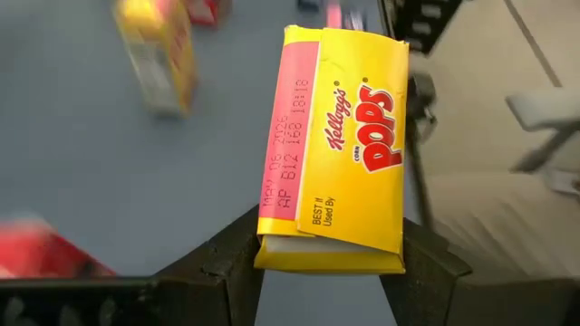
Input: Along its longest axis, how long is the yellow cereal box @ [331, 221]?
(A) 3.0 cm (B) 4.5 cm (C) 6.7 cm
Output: C
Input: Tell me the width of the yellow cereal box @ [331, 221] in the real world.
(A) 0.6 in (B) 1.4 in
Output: B
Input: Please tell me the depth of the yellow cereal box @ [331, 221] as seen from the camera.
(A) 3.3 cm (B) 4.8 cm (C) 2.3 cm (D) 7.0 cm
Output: D
